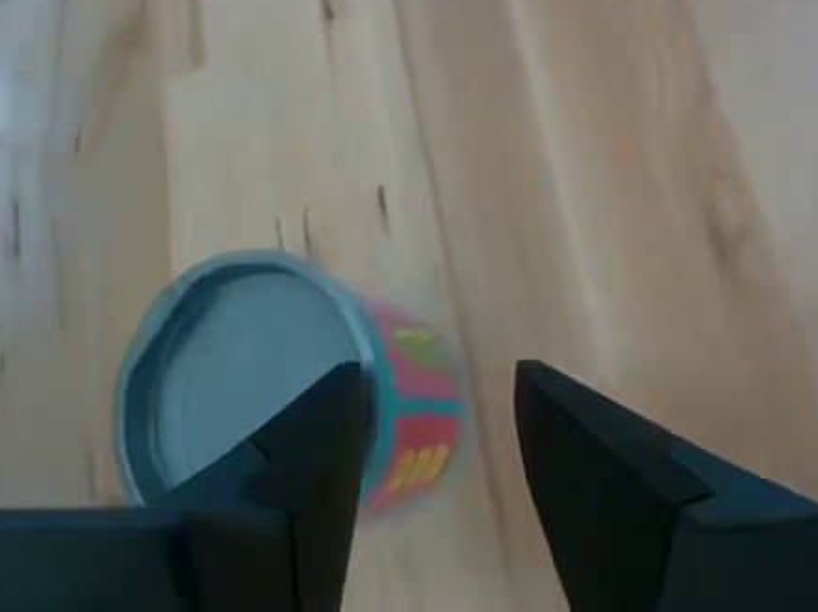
**Question:** Lateral offset, tool tip to the can? No need to be exact.
**Answer:** left by 4 cm

